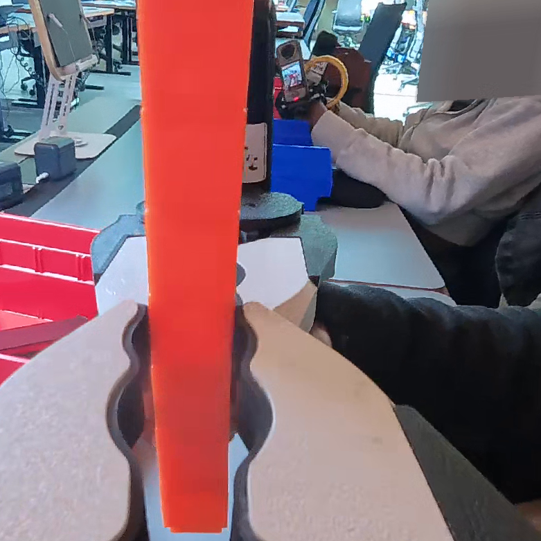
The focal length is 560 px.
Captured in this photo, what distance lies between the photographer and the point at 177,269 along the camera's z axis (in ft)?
0.384

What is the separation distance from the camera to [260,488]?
76 millimetres

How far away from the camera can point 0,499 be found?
0.223 ft

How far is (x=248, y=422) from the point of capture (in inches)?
4.05

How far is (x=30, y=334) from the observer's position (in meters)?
0.461
